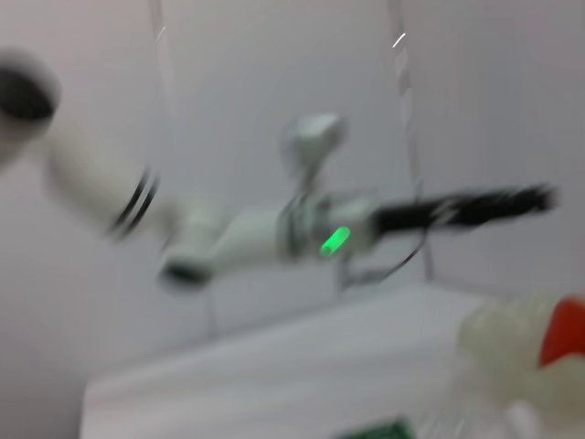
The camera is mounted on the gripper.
sensor-to-spot at (313, 345) distance: 76.2 cm
Euclidean distance the spot at (286, 187) to the spot at (277, 84): 16.7 cm
dist the spot at (540, 285) to the spot at (313, 345): 31.8 cm
